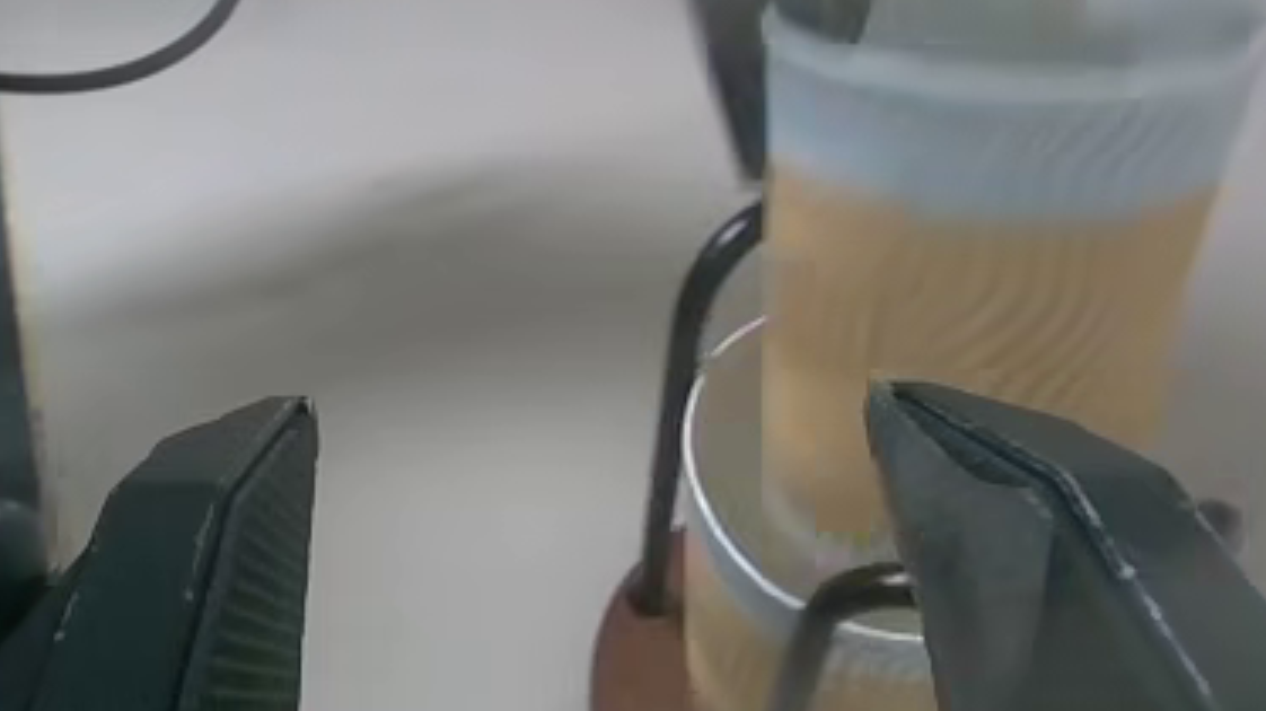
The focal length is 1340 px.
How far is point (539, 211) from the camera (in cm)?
40.2
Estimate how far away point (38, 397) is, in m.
0.362
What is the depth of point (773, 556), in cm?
22.9
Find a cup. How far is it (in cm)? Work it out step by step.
Location: (1000, 170)
Edge pixels: (767, 257), (1194, 261)
Span in pixels = sqrt((1194 - 767)^2 + (261 - 257)^2) = 427 px
Actual span: about 5.8 cm
Depth = focal length * actual span / span in pixels = 1340 * 5.8 / 427 = 18.2 cm
